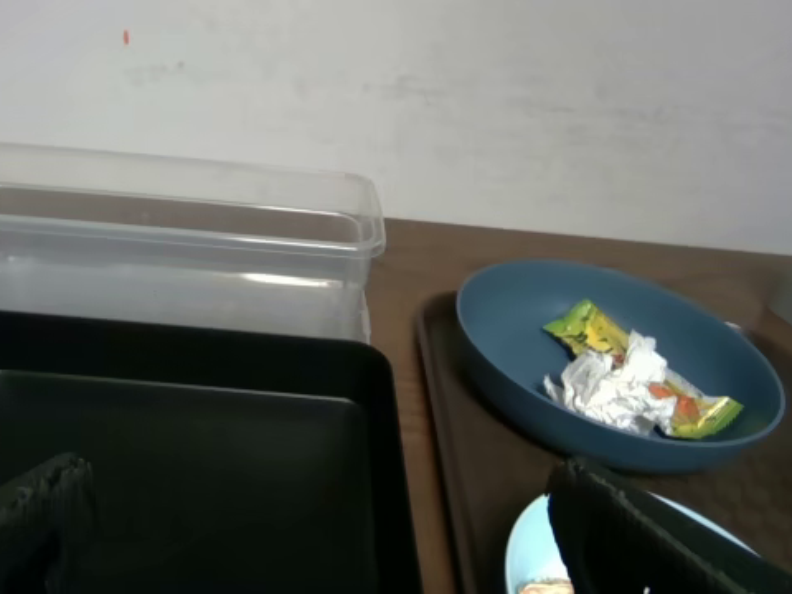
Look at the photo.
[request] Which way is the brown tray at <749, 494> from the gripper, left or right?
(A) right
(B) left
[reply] (A) right
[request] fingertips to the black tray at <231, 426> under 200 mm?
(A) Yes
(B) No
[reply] (B) No
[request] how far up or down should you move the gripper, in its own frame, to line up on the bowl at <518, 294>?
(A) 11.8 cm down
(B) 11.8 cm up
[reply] (A) 11.8 cm down
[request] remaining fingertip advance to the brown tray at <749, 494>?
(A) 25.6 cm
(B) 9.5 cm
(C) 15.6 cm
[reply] (C) 15.6 cm
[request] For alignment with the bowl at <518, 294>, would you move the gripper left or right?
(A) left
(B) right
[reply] (B) right
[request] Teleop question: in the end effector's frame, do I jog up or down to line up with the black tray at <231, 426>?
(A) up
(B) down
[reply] (B) down
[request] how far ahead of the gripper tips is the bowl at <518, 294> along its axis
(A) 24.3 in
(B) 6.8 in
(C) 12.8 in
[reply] (C) 12.8 in
